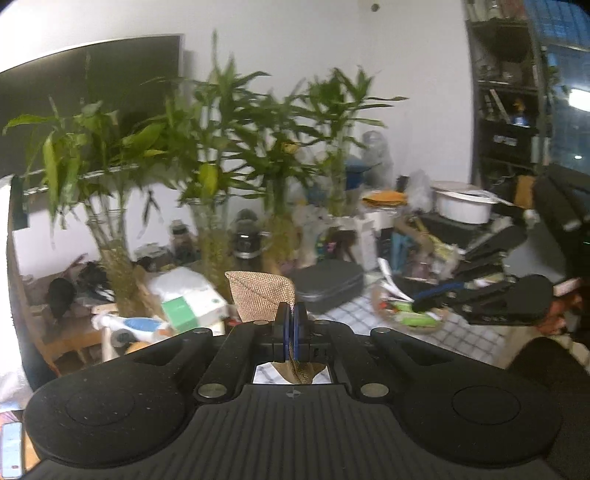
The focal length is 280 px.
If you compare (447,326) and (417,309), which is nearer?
(417,309)

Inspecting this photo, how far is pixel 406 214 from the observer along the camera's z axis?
96.1 cm

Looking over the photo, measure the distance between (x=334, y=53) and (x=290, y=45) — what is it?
11.92 inches

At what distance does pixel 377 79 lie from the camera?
1.388m

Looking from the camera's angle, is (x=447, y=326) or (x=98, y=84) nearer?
(x=447, y=326)

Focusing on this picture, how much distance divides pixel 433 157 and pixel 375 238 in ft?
2.710

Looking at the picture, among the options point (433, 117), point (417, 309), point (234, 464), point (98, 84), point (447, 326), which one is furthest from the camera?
point (433, 117)

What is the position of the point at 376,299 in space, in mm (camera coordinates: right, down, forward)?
(228, 147, 719)

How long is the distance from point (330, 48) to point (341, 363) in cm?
169.8

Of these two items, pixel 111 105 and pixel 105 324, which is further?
pixel 111 105

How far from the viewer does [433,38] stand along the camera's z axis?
3.348 feet

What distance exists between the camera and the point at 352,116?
815 mm

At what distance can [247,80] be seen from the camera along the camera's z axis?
0.551 meters

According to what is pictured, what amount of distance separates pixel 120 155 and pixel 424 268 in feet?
2.777

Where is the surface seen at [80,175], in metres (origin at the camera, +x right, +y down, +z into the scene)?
(-0.440, -0.145, 0.427)

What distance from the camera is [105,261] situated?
54.2cm

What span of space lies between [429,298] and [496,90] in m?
1.346

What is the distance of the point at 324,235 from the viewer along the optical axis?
0.865 meters

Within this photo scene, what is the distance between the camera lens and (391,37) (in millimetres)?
1211

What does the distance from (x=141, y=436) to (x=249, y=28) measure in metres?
1.475

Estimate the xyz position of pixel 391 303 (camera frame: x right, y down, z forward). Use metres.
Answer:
(0.261, 0.152, 0.681)

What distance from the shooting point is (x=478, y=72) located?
37.08 inches

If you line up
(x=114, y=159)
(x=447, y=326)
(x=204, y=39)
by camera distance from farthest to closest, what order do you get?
1. (x=204, y=39)
2. (x=447, y=326)
3. (x=114, y=159)
